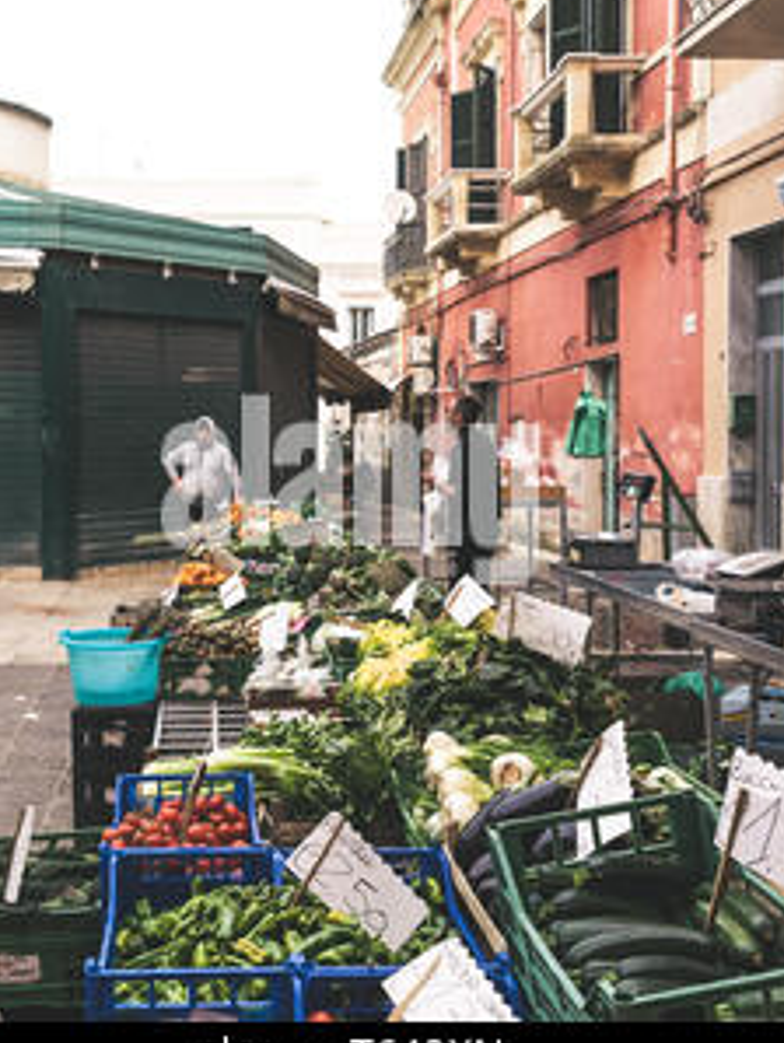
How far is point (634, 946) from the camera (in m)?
2.682
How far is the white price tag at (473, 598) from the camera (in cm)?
599.8
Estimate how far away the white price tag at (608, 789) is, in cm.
323.2
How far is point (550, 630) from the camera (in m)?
5.039
